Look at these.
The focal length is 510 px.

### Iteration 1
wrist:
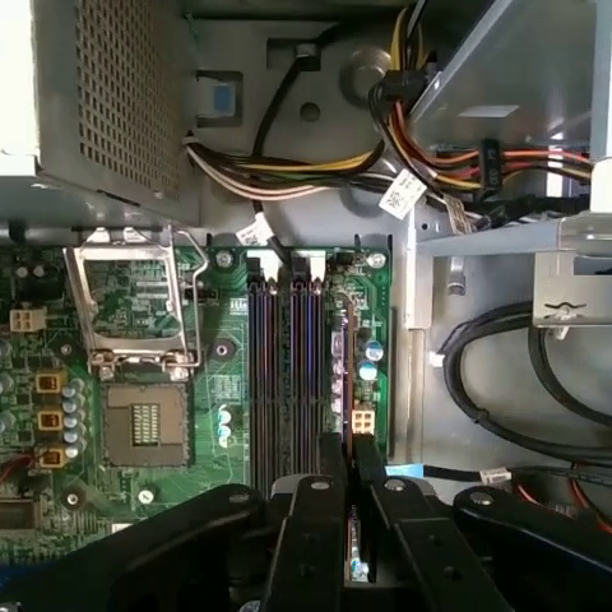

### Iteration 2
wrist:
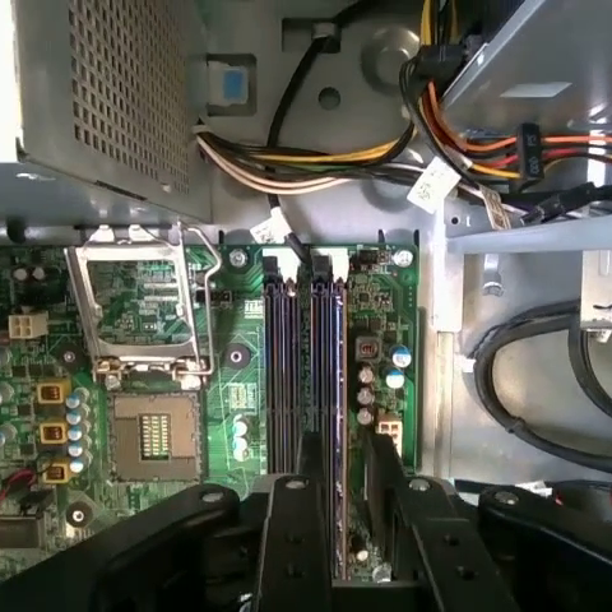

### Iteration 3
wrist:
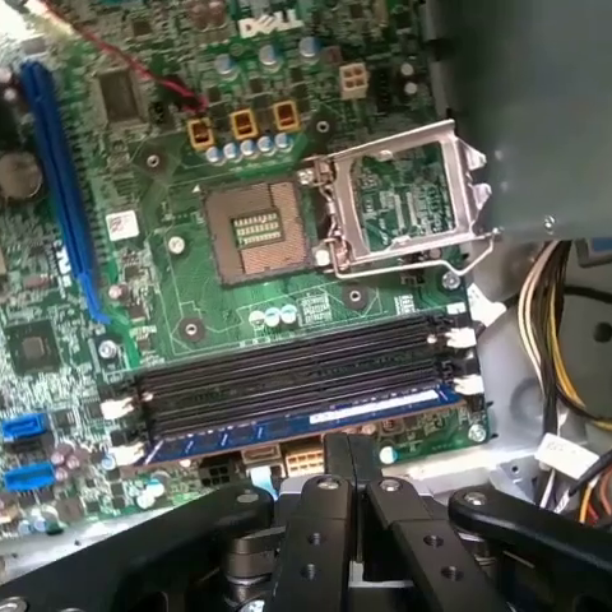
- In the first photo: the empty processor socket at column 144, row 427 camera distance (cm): 24
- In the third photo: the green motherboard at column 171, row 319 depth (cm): 22
